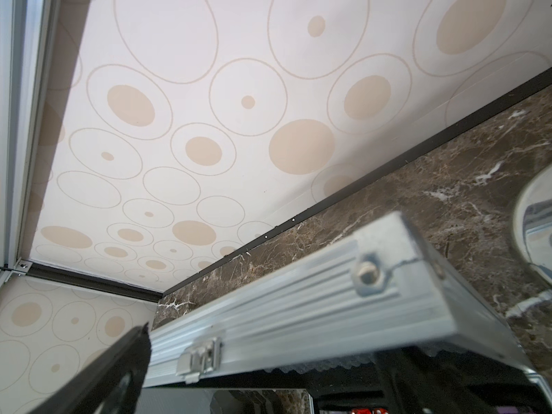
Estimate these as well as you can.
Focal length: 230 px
Q1. gripper has to go right for the chrome latch @ (206,364)?
A1. no

